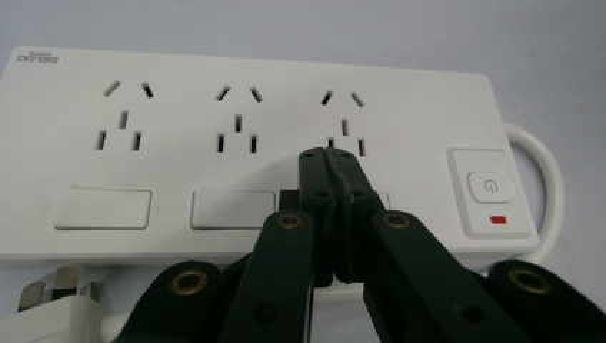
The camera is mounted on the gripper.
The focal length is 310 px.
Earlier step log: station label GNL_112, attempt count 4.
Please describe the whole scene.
A white power strip with three groups of socket holes lies on a pale surface, with a switch and a small red light at its right end. A plug with metal prongs lies at the lower left. The dark jaws of a gripper reach in from the bottom and cover part of the strip.
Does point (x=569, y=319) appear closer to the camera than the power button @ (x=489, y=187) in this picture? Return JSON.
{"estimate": true}
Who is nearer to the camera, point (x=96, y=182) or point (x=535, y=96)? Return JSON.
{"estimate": "point (x=96, y=182)"}
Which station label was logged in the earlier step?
The station label logged was GNL_112.
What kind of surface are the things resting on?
A plain, pale grey surface
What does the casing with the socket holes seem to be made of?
It seems to be made of hard, smooth plastic.
